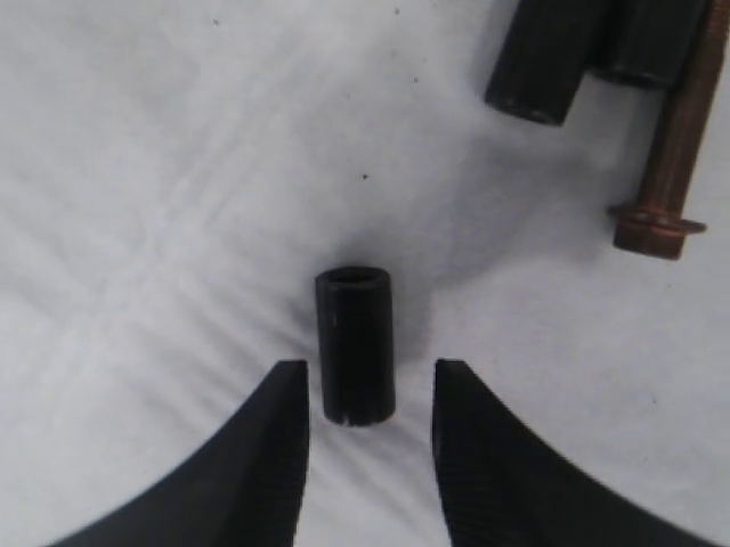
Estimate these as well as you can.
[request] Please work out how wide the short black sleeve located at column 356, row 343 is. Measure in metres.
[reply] 0.017
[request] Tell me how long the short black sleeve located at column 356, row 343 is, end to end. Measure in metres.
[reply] 0.037
